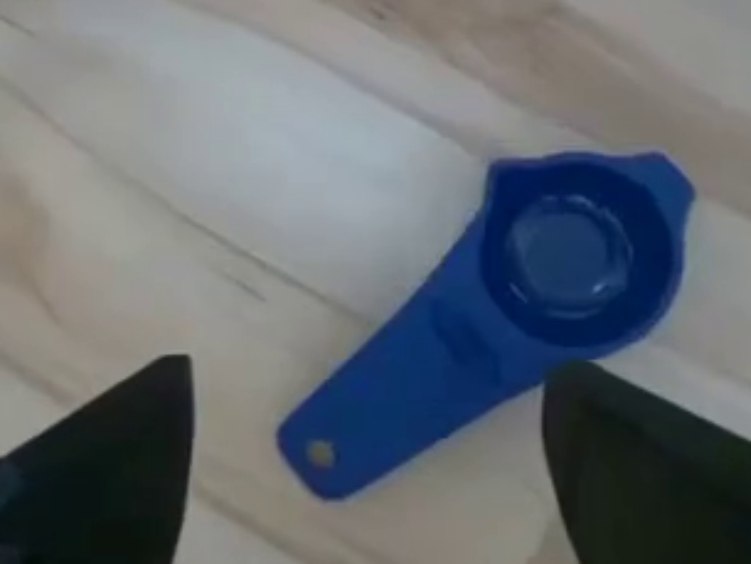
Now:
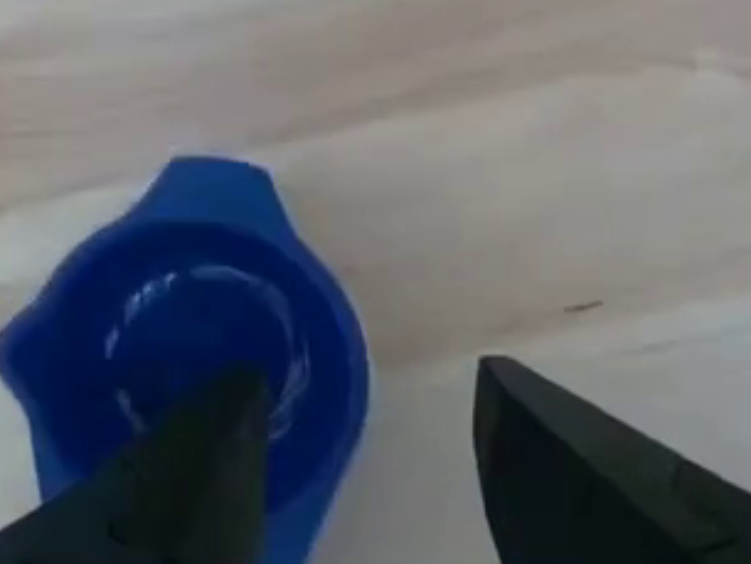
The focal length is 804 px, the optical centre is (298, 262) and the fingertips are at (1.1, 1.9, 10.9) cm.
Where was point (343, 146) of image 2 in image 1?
[718, 213]
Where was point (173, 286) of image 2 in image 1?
[587, 208]
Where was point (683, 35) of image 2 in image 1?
out of view
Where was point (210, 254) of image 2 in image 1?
[619, 208]
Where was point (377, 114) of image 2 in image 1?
[748, 213]
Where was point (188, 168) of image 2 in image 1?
[658, 162]
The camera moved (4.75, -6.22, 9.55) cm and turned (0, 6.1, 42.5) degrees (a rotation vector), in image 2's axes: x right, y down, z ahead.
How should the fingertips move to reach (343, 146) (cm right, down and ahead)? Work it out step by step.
Match in image 1: (718, 213)
Lens distortion: small
Corrected for the turn = (718, 213) rotated by (0, -6.1, -42.5) degrees = (487, -15)
Disparity in y = -15 - 146 = -161 px
Pixels from centre = -15 - 262 = -277 px
Depth = (focal length * move down - pixels from centre * move ahead) / disparity = (804 * (-6.22) - (-277) * 9.55) / (-161) = (-5000.88 - (-2645.35)) / (-161) = -2355.53 / (-161) = 14.6 cm
Right of the camera = (x - centre x) * depth / focal length = (343 - 298) * 14.6 / 804 = 0.8 cm
Down from the camera = (y - centre y) * depth / focal length = (146 - 262) * 14.6 / 804 = -2.1 cm
From the fingertips = (right, down, depth) - fingertips = (0.8, -2.1, 14.6) - (1.1, 1.9, 10.9) = (-0.3, -4.0, 3.7) cm
If I closed now, would that point be between the fingertips? no
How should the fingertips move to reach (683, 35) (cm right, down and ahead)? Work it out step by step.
Match in image 1: out of view, so can't triangulate
Estimated depth ≈ 14.1 cm
Right of the camera = (x - centre x) * depth / focal length = (683 - 298) * 14.1 / 804 = 6.8 cm
Down from the camera = (y - centre y) * depth / focal length = (35 - 262) * 14.1 / 804 = -4.0 cm
From the fingertips = (right, down, depth) - fingertips = (6.8, -4.0, 14.1) - (1.1, 1.9, 10.9) = (5.7, -5.9, 3.2) cm
If I closed now, would that point be between the fingertips? no
